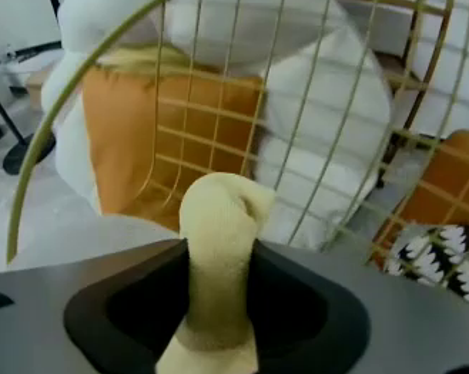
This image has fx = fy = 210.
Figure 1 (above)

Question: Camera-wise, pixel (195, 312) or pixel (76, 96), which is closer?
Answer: Pixel (195, 312), by the look of it.

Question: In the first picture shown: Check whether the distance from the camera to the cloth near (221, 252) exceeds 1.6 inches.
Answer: yes

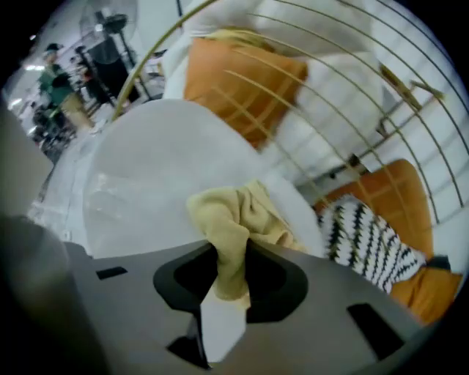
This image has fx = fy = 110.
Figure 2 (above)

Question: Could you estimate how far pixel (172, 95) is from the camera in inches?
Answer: I'd say 15.4 inches.

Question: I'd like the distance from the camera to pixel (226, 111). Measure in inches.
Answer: Around 12.6 inches.

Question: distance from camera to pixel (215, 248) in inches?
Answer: About 3.4 inches.

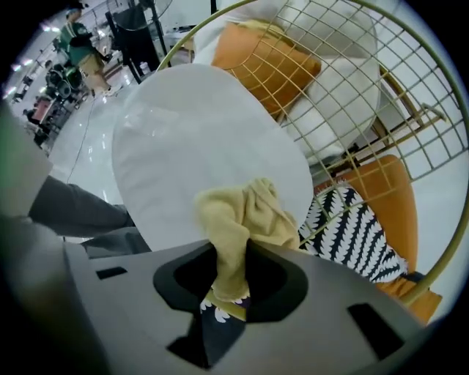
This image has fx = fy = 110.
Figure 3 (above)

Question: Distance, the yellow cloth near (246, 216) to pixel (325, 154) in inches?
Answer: My estimate is 16.9 inches.

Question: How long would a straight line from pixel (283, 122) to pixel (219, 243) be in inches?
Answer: My estimate is 22.6 inches.

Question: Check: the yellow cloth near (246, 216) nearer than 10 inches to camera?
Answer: yes

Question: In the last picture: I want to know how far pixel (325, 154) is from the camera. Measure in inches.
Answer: Roughly 13.2 inches from the viewpoint.

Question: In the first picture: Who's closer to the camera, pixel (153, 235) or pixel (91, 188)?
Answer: Closer: pixel (153, 235)

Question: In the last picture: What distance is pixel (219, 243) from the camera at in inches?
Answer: About 3.3 inches from the camera.

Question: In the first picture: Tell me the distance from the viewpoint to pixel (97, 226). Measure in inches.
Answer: 9.0 inches, roughly.

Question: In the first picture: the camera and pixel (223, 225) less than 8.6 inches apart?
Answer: yes

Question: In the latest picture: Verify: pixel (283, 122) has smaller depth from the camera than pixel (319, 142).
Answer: no

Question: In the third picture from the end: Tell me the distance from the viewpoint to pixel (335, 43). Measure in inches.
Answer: I'd estimate 9.5 inches.

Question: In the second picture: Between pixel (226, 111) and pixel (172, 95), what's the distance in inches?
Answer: That's roughly 13.0 inches.

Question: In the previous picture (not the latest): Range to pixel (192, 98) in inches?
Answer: Its depth is about 12.7 inches.

